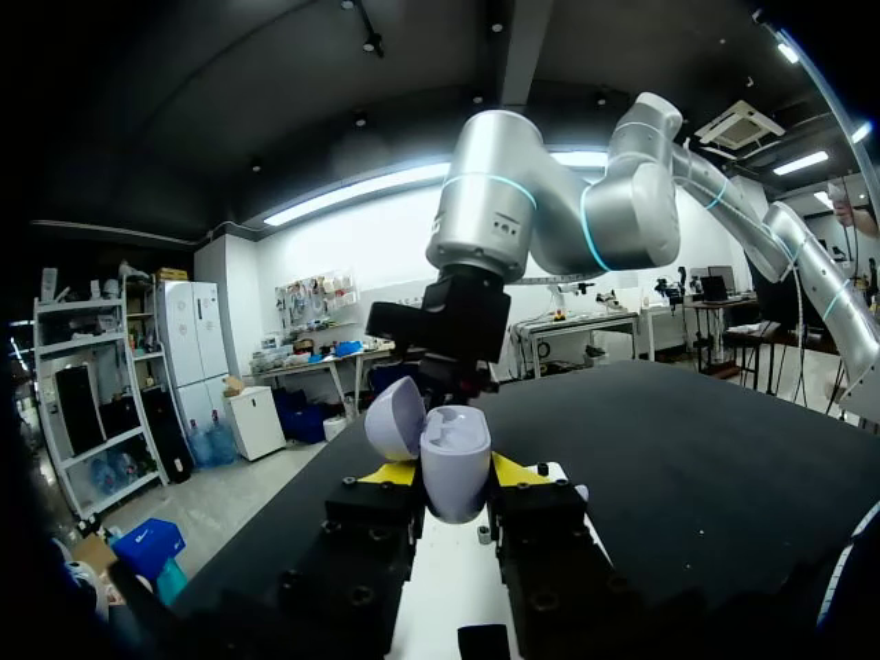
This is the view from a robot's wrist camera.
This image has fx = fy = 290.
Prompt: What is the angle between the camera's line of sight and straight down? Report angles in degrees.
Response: 88 degrees.

